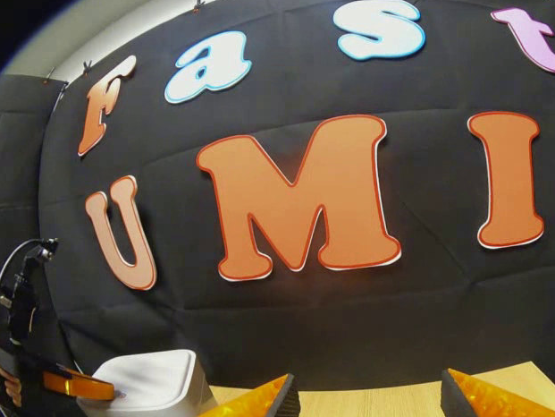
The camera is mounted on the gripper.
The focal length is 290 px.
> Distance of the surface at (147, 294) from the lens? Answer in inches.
~28.5 inches
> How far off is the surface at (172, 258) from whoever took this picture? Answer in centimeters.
~68.3 centimeters
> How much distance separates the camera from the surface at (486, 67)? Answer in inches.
~18.3 inches
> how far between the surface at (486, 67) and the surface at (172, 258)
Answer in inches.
~36.0 inches
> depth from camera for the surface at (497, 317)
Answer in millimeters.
~501 millimeters
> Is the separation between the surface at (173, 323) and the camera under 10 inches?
no
